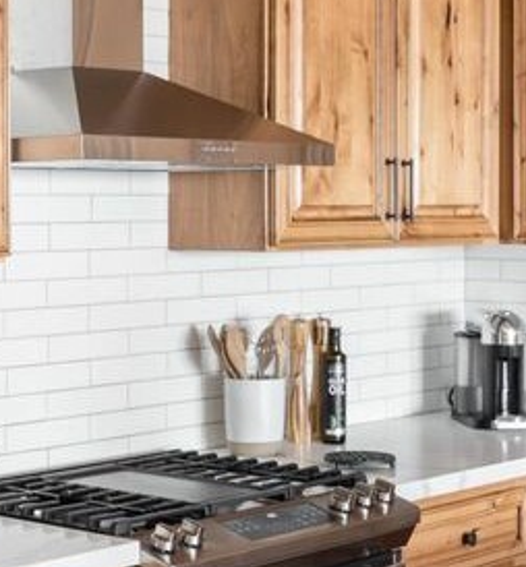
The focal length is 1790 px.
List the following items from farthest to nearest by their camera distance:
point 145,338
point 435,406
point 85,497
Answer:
point 435,406 > point 145,338 > point 85,497

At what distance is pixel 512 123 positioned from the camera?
4814mm

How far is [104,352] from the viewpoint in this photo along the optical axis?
13.7 feet

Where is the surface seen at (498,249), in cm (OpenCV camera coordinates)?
(68, -10, 520)

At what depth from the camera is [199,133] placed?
3.69 meters

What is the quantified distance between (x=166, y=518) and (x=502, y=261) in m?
2.05

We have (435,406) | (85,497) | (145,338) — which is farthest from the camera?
(435,406)

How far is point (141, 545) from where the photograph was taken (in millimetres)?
3232

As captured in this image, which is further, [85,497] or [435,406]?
[435,406]

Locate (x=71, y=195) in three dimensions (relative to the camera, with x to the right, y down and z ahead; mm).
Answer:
(-434, -199, 4052)

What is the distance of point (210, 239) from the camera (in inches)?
167

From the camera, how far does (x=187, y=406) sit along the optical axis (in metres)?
4.38

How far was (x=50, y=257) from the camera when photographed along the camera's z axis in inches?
158

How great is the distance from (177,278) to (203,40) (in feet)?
1.90

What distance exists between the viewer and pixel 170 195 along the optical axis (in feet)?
14.1

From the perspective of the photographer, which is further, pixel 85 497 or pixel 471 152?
pixel 471 152

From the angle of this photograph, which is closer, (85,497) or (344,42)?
(85,497)

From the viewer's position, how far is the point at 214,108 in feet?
12.6

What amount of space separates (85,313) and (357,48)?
3.00 ft

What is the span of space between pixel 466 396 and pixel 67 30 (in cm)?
169

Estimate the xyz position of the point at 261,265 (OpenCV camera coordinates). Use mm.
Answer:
(-3, -45, 4585)

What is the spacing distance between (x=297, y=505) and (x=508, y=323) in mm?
1371

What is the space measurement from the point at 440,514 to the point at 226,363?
66 cm
